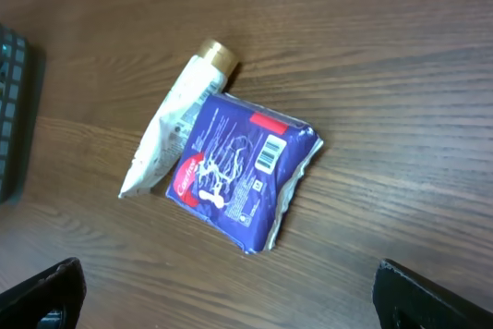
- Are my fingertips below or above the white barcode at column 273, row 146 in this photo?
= below
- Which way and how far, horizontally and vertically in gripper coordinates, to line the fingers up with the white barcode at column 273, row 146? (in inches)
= right 1.6, down 1.0
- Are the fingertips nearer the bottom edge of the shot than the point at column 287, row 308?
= no
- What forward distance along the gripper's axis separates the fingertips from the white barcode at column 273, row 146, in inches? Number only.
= 7.2
